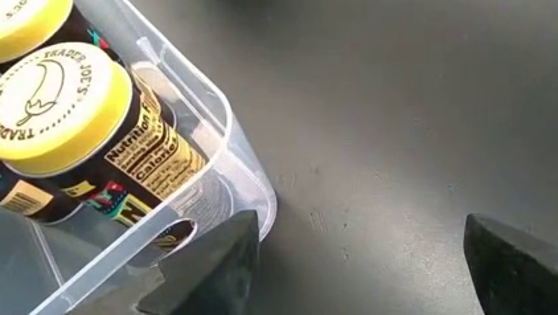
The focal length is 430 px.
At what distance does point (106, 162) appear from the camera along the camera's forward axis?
161mm

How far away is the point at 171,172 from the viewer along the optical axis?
0.19 meters

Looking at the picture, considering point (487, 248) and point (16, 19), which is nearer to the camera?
point (487, 248)

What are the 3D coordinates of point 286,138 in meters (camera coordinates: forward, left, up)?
(0.256, -0.005, 0.011)

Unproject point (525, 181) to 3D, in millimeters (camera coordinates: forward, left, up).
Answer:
(198, -121, -12)

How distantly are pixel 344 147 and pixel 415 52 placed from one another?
0.08 metres

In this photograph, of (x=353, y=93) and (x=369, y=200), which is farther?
(x=353, y=93)

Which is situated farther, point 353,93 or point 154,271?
point 353,93

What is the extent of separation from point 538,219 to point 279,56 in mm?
186

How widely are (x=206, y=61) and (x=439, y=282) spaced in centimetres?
21.4

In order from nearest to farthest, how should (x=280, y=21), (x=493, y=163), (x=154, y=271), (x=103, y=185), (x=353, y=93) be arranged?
1. (x=154, y=271)
2. (x=103, y=185)
3. (x=493, y=163)
4. (x=353, y=93)
5. (x=280, y=21)

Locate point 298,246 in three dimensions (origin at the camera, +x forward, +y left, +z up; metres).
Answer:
(0.221, -0.010, -0.046)

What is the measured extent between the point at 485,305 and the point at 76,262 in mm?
232

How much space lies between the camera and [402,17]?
0.27 meters

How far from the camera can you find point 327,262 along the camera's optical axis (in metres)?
0.21

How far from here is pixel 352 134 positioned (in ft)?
0.80

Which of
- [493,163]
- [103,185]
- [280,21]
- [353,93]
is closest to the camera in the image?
[103,185]

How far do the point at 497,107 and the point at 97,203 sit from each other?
20.0 cm

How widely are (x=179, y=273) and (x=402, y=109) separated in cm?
19.4

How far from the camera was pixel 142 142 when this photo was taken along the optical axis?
16.9 centimetres

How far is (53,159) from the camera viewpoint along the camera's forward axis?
147mm

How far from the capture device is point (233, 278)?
0.09m

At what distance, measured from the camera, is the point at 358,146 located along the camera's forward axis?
0.24 metres
